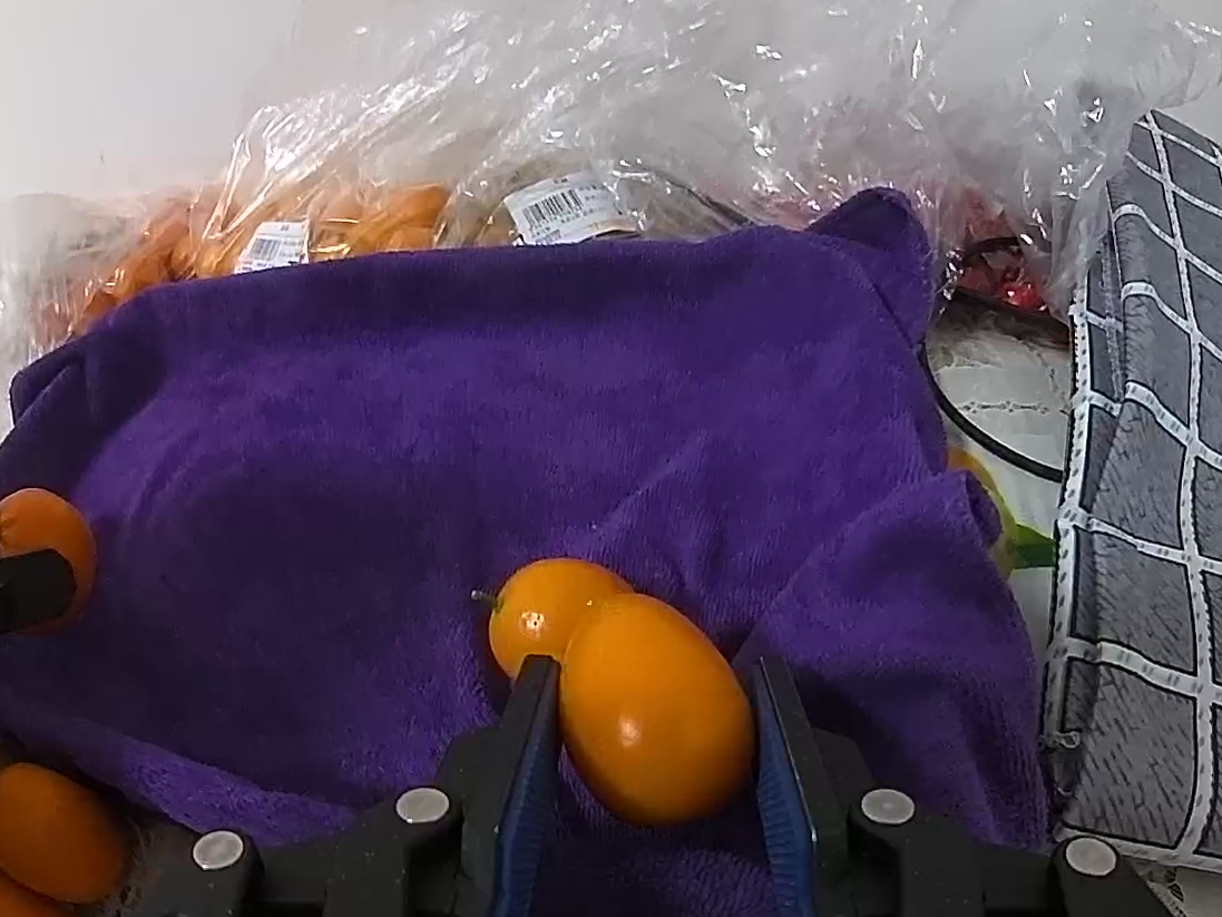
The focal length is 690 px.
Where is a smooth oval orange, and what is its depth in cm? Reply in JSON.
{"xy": [544, 602], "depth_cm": 13.5}
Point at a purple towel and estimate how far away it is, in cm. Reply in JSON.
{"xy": [296, 466], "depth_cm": 20.9}
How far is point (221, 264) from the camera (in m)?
0.309
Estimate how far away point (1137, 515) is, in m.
0.151
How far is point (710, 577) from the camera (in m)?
0.168
